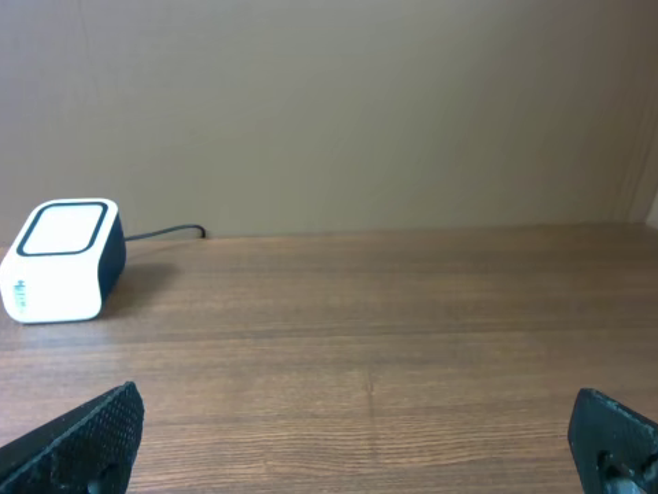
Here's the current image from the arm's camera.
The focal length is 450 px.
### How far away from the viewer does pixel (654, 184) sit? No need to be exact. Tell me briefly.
Estimated at 63 cm.

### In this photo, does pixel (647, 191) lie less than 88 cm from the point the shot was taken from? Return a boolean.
true

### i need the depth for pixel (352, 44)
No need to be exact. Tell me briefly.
Pixel (352, 44) sits about 53 cm away.

